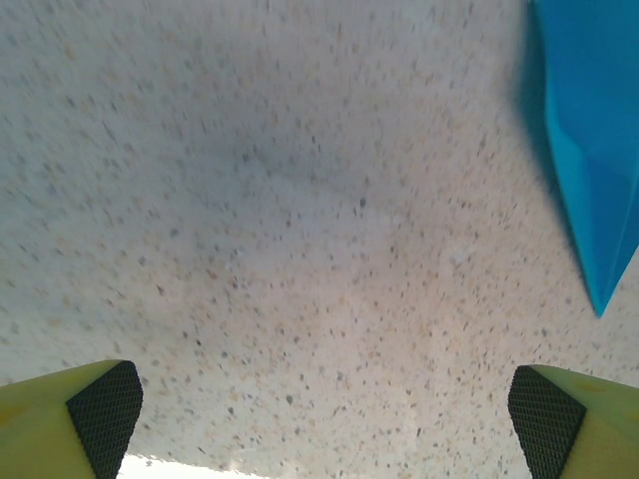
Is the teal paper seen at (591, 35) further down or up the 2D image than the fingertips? up
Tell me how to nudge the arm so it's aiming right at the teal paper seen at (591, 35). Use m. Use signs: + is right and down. 0.152, -0.077
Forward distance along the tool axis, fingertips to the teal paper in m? 0.186
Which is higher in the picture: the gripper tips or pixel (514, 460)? the gripper tips
